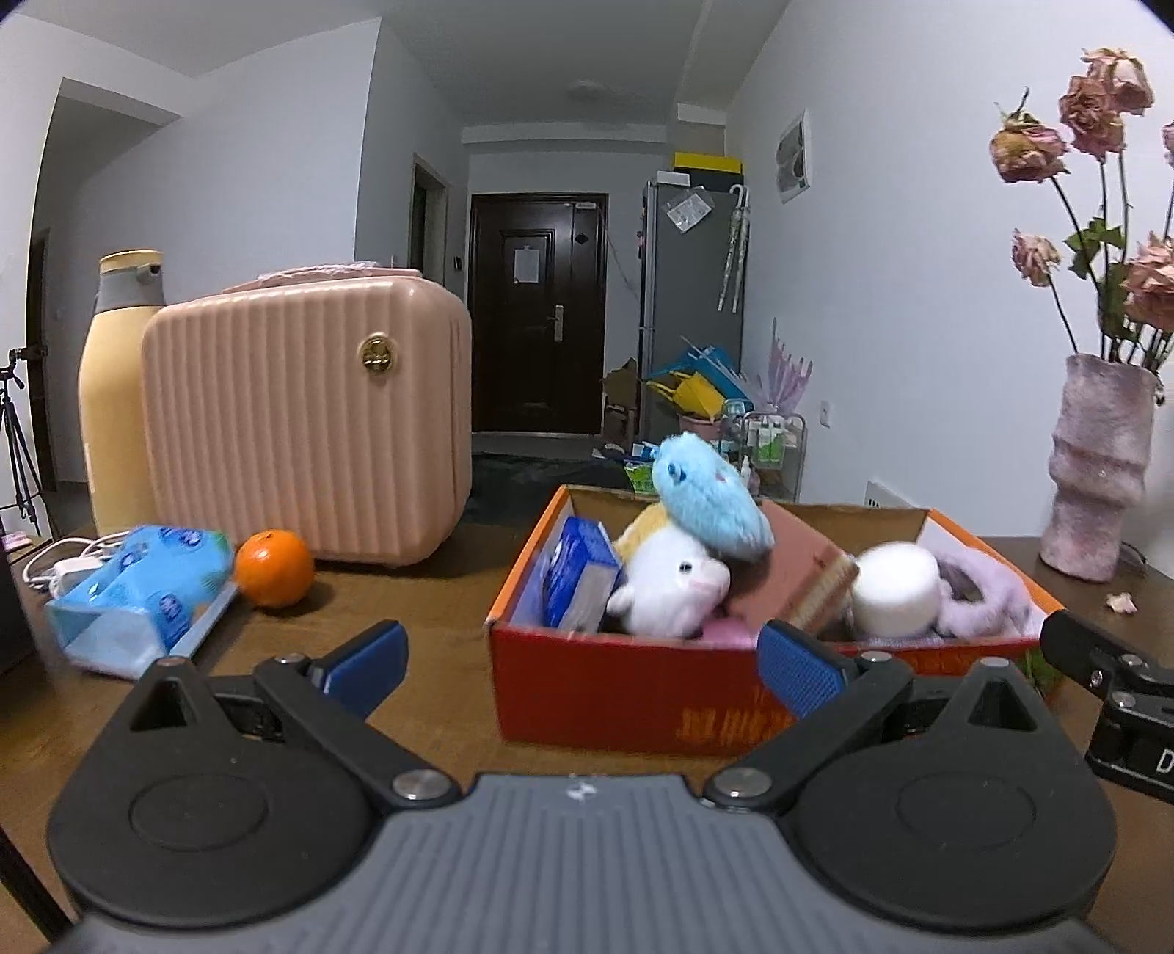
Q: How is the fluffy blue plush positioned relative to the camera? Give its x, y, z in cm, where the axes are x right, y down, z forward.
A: (6.7, 0.3, 28.8)
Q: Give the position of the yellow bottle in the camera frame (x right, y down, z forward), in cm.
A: (-45.8, -10.0, 39.2)
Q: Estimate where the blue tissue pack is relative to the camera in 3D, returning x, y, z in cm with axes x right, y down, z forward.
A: (-0.5, 4.4, 29.3)
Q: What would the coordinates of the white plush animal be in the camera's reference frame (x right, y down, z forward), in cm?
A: (4.5, 4.7, 27.3)
